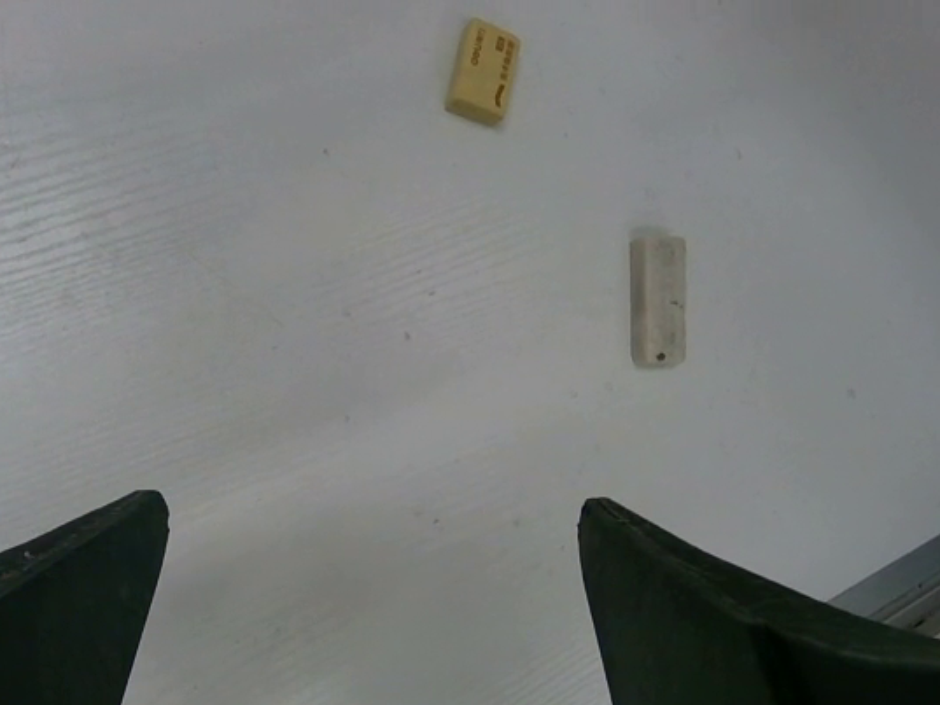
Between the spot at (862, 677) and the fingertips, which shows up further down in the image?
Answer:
The spot at (862, 677).
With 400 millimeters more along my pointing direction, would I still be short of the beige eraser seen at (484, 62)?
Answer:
No.
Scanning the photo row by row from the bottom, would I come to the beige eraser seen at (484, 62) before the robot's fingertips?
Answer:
No.
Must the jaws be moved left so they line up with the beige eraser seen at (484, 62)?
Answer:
No.
